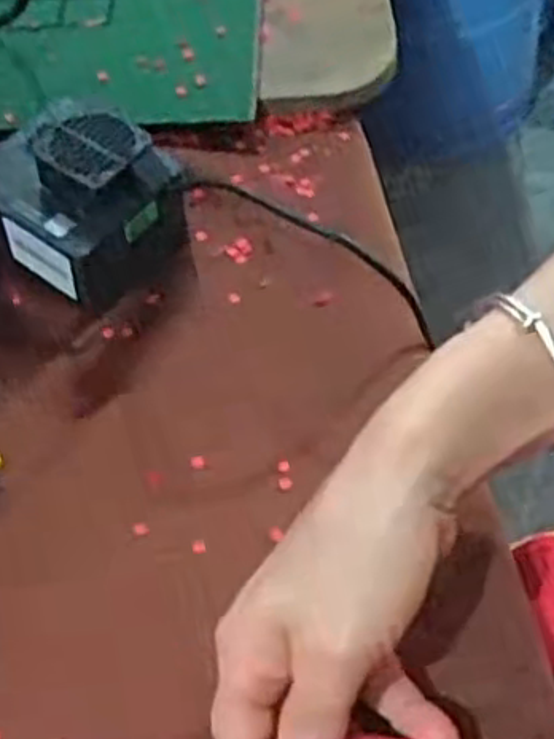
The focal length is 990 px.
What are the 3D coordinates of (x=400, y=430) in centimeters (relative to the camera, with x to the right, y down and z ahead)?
(3.8, 1.9, 30.9)

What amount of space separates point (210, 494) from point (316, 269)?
12.7cm

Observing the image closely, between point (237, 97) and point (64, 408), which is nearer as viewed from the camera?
point (64, 408)

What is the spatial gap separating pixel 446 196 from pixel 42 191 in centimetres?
90.5

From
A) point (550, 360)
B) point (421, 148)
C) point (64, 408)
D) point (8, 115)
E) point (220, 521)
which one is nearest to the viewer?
point (550, 360)

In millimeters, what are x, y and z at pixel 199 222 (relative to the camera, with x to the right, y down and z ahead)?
(-38, -73, 498)

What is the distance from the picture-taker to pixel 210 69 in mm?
542

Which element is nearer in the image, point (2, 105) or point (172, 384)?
point (172, 384)

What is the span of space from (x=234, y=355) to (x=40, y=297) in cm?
9.9

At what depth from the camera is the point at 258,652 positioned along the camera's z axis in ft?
0.997

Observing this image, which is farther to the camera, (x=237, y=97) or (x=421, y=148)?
(x=421, y=148)

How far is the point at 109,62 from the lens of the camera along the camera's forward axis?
0.548 metres

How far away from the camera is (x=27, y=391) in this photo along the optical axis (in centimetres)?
44.4

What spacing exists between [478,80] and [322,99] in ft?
2.286

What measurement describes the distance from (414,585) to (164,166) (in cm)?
24.3

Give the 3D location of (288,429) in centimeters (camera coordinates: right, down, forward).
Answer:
(0.5, 2.6, 42.7)

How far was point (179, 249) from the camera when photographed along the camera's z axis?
0.491 meters

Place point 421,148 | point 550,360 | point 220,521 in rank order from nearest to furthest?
1. point 550,360
2. point 220,521
3. point 421,148

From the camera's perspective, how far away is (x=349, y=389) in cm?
43.3

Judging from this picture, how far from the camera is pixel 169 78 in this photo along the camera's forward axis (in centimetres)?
54.0

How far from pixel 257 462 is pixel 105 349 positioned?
9.4 cm

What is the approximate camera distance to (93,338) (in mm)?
461

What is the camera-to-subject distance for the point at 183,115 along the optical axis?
0.528 metres
